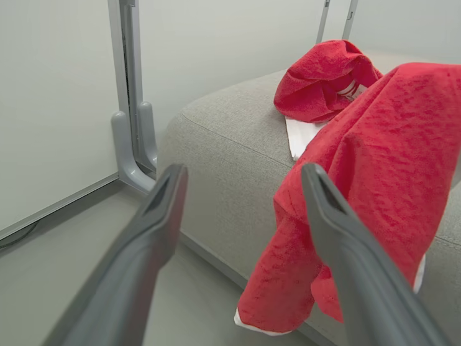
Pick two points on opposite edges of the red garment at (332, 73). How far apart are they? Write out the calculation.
Physical size ≈ 13.3 cm
Edges: (284, 115), (360, 51)
Apparent size = √((360 − 284)² + (115 − 51)²) = 99 px
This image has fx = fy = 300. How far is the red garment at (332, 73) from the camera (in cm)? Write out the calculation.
Depth = focal length × physical size / apparent size = 300 × 13.3 / 99 = 40.3 cm
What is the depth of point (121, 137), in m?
0.741
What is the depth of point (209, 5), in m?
0.826
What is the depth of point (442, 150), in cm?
18.3
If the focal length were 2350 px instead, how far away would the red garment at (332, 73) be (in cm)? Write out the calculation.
Depth = focal length × physical size / apparent size = 2350 × 13.3 / 99 = 315.7 cm
